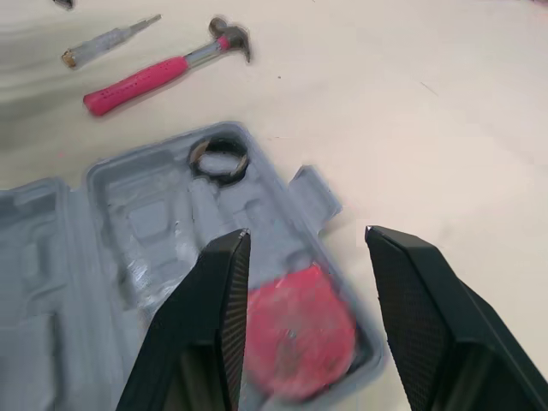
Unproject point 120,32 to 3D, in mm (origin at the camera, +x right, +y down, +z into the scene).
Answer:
(-176, -199, 375)

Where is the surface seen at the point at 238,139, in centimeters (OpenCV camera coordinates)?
(-2.8, -5.2, 25.4)

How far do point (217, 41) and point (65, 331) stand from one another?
304mm

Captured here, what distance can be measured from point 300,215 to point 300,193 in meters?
0.016

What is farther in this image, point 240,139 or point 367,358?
point 240,139

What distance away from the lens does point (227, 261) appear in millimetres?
77

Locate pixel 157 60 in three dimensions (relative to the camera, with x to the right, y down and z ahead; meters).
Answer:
(-0.126, -0.157, 0.352)

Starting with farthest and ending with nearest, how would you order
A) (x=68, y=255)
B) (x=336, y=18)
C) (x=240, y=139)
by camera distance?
1. (x=336, y=18)
2. (x=240, y=139)
3. (x=68, y=255)

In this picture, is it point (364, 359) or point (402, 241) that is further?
point (364, 359)

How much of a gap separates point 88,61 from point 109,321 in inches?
11.80

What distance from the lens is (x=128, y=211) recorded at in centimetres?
22.6

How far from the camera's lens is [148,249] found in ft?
0.678

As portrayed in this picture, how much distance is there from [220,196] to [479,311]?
7.19 inches

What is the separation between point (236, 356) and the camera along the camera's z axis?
7.5cm

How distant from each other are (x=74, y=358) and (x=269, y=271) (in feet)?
0.347

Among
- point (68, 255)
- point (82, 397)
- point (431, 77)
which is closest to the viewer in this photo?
point (82, 397)

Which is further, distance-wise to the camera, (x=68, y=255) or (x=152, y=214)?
(x=152, y=214)

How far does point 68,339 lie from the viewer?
16.6 cm

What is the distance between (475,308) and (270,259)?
0.141 metres

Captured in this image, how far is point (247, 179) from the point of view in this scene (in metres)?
0.234

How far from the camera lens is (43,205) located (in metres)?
0.222

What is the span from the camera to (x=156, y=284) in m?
0.192

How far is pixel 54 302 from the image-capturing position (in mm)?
183
